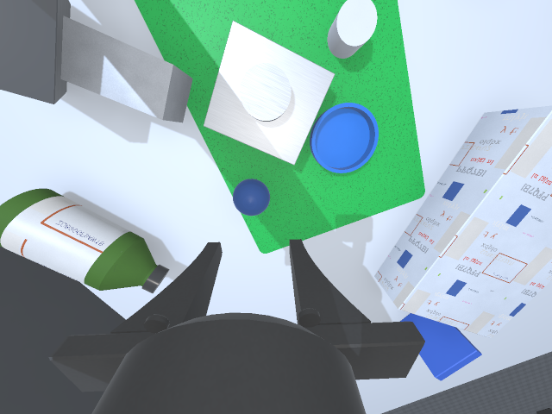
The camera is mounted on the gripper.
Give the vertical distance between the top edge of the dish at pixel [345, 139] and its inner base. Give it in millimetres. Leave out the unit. 11
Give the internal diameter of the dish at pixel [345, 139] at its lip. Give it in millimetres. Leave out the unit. 60
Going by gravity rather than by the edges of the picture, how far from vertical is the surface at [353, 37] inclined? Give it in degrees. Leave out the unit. 90
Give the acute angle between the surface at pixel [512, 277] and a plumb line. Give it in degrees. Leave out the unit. 90
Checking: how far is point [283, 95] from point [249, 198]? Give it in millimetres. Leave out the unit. 94
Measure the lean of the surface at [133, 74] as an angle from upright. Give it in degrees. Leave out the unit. 90
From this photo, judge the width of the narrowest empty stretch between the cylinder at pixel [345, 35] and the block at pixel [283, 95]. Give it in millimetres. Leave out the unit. 23
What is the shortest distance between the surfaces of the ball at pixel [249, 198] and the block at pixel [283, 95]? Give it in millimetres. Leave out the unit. 30
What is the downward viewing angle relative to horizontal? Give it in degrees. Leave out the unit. 70
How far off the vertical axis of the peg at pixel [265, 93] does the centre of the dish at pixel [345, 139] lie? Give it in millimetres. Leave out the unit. 87
